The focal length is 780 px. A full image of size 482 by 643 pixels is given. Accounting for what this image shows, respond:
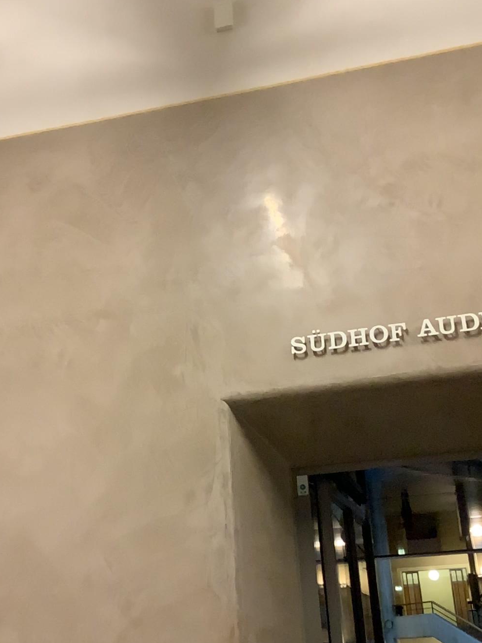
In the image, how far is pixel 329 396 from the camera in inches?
121

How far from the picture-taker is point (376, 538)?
4.80 m

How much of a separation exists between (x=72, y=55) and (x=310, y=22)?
47.8 inches

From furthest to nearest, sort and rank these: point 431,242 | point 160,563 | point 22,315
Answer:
point 22,315 → point 431,242 → point 160,563

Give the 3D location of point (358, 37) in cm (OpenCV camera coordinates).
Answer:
(54, -131, 366)

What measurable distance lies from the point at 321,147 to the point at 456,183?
619 mm

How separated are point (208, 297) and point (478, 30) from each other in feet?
5.56

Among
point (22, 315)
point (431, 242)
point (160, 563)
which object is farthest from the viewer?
point (22, 315)

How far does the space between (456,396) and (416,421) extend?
22cm

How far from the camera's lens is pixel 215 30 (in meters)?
3.88

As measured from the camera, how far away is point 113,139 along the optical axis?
149 inches

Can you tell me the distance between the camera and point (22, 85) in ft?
13.3

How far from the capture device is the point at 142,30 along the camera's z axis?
13.1 ft

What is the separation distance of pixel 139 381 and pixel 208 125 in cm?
127

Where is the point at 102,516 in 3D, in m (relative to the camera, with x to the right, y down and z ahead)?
(-0.56, 0.78, 3.09)

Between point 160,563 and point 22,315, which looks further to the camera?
point 22,315

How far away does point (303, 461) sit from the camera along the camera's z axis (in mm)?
3490

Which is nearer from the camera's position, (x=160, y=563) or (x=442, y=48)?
(x=160, y=563)

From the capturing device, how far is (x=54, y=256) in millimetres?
3605

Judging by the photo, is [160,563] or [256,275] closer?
[160,563]

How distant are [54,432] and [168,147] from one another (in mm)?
1421

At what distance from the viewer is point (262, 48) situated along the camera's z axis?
12.4 feet

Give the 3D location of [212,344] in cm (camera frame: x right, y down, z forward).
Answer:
(-12, 10, 326)
